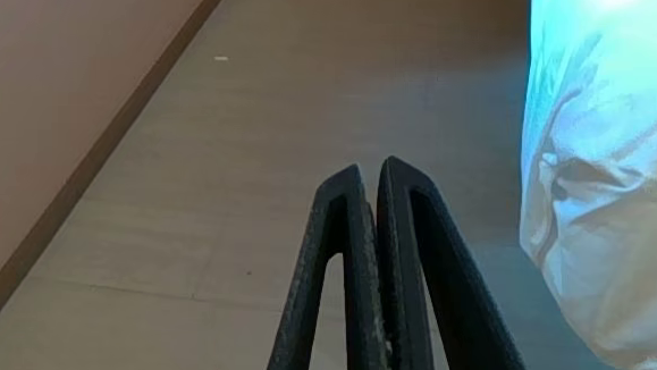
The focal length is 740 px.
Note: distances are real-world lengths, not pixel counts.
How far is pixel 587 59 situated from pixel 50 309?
82.1cm

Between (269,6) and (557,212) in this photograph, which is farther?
(269,6)

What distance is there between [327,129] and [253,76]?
26.6cm

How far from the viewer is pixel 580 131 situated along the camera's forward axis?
0.500 meters

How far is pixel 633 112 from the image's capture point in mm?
474

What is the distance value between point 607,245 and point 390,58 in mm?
1222

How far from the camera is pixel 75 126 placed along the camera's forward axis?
4.070ft

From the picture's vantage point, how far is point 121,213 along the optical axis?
1.222 m

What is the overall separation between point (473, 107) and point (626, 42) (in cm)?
102.6

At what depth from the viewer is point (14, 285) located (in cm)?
107.0

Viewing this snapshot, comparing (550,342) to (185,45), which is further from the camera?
(185,45)

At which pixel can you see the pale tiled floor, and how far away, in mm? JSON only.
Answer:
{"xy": [215, 255], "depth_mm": 1141}

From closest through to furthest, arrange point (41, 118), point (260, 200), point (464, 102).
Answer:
point (41, 118), point (260, 200), point (464, 102)

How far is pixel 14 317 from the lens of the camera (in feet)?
3.365

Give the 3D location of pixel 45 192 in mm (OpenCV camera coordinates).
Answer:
(-446, 12, 1156)

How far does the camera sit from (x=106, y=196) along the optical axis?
1.255 meters

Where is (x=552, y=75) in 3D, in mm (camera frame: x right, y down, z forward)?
(174, -85, 585)

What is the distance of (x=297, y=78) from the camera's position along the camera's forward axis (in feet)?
5.279
